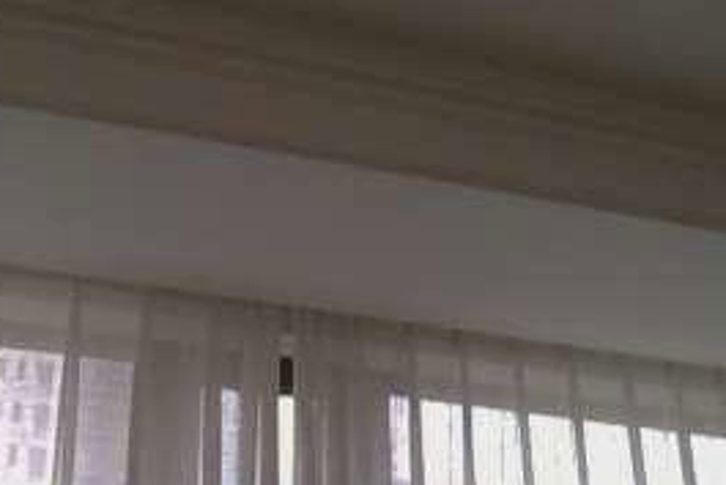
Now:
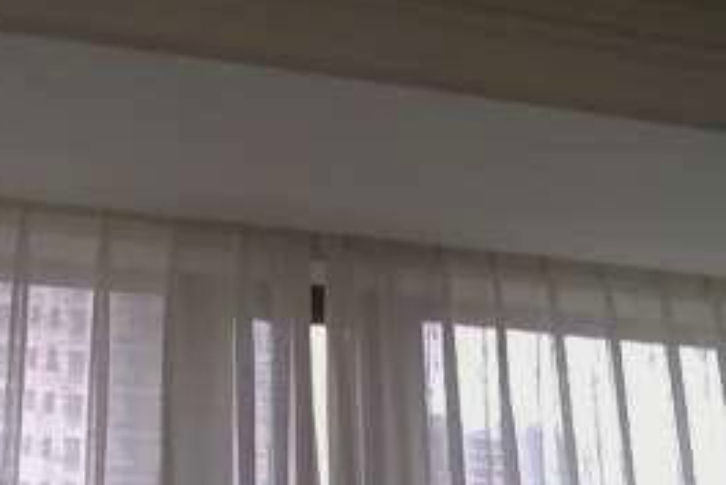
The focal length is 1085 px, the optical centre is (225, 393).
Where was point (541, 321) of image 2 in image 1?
[505, 400]
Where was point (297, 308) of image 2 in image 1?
[266, 378]
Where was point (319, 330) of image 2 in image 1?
[287, 400]
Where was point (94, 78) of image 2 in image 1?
[73, 149]
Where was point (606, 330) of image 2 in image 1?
[570, 410]
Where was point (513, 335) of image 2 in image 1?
[478, 412]
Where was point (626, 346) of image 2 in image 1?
[588, 426]
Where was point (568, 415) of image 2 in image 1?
out of view
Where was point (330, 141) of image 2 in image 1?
[304, 219]
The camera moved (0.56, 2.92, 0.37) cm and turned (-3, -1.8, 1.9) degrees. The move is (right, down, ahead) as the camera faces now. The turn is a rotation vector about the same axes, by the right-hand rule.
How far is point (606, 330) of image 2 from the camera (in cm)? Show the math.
In image 1: (570, 410)
Lens distortion: small
Without the rotation = (570, 410) rotated by (3, 1.8, -1.9) degrees = (608, 341)
Shift in y = 341 − 330 = 11 px
Pixels from centre = 341 − 393 = -52 px
Depth = (focal length × move down − pixels from centre × move ahead) / shift = (1085 × 2.92 − (-52) × 0.37) / 11 = (3168.2 − (-19.24)) / 11 = 3187.44 / 11 = 289.8 cm
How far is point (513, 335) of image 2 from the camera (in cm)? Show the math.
In image 1: (478, 412)
Lens distortion: small
Without the rotation = (478, 412) rotated by (3, 1.8, -1.9) degrees = (514, 346)
Shift in y = 346 − 335 = 11 px
Pixels from centre = 346 − 393 = -47 px
Depth = (focal length × move down − pixels from centre × move ahead) / shift = (1085 × 2.92 − (-47) × 0.37) / 11 = (3168.2 − (-17.39)) / 11 = 3185.59 / 11 = 289.6 cm
